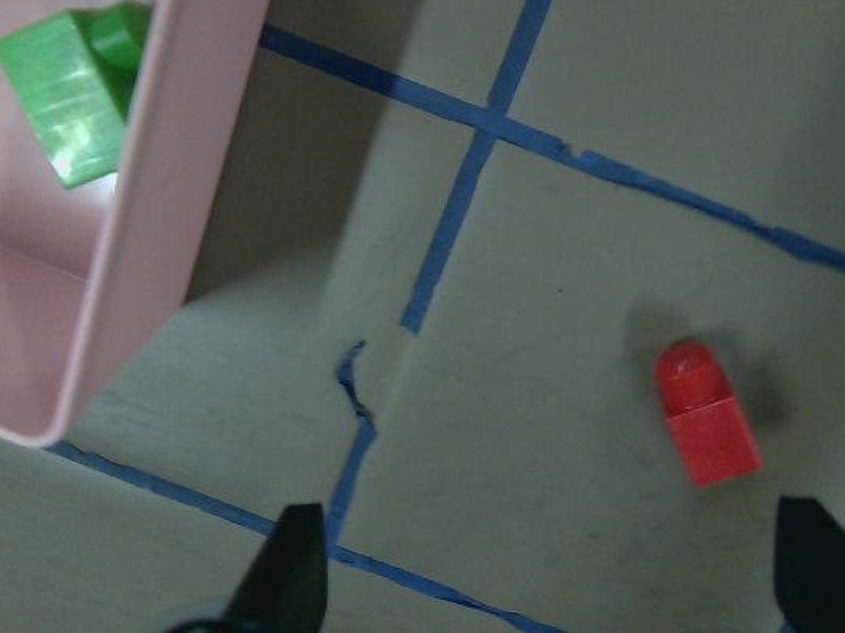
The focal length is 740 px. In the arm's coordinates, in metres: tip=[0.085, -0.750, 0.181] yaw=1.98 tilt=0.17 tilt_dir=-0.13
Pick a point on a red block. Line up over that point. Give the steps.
Red block: pixel (705, 419)
Spot straight below the gripper: (553, 289)
Gap right in the picture ~ 0.064 m
Gap up in the picture ~ -0.046 m
Picture right, in the arm's axes = (cos(yaw), sin(yaw)) = (cos(1.98), sin(1.98)) = (-0.398, 0.917)
Picture up, in the arm's axes = (-sin(yaw), cos(yaw)) = (-0.917, -0.398)
Move = gap right * picture right + gap up * picture up = 0.064 * (-0.398, 0.917) + (-0.046) * (-0.917, -0.398) = (0.017, 0.077) m
Goal = tip + move = (0.085, -0.750) + (0.017, 0.077) = (0.102, -0.673) m
Length of the move = sqrt(0.017**2 + 0.077**2) = 0.079 m
Lined up before the move (within 0.02 m)? 0.079 >= 0.02, so no
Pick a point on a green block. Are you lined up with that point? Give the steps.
Green block: pixel (69, 64)
Spot straight below the gripper: (553, 289)
Gap right in the picture ~ -0.186 m
Gap up in the picture ~ 0.101 m
Picture right, in the arm's axes = (cos(yaw), sin(yaw)) = (cos(1.98), sin(1.98)) = (-0.398, 0.917)
Picture up, in the arm's axes = (-sin(yaw), cos(yaw)) = (-0.917, -0.398)
Move = gap right * picture right + gap up * picture up = -0.186 * (-0.398, 0.917) + 0.101 * (-0.917, -0.398) = (-0.019, -0.211) m
Goal = tip + move = (0.085, -0.750) + (-0.019, -0.211) = (0.066, -0.961) m
Length of the move = sqrt((-0.019)**2 + (-0.211)**2) = 0.212 m
Lined up (within 0.02 m)? 0.212 >= 0.02, so no
